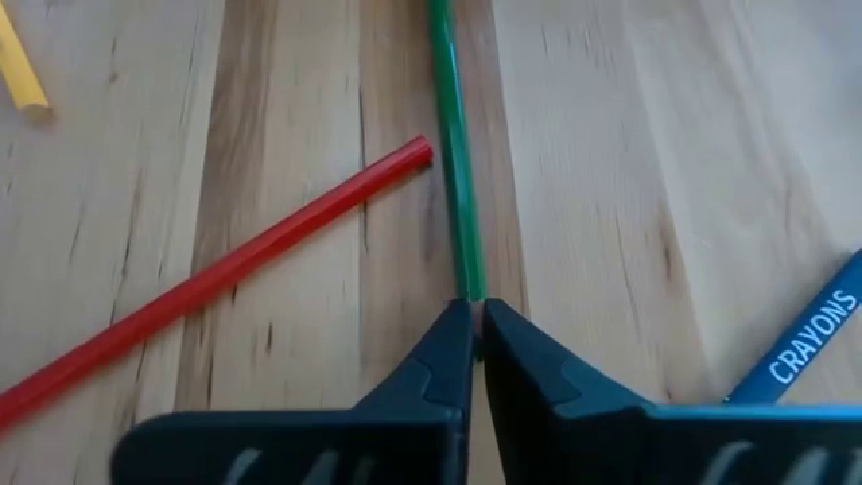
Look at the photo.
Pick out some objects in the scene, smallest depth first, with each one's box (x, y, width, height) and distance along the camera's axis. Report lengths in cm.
- red pencil: [0, 136, 432, 296]; 10.4 cm
- blue crayon: [725, 251, 137, 153]; 10.5 cm
- yellow pencil: [0, 3, 51, 118]; 12.2 cm

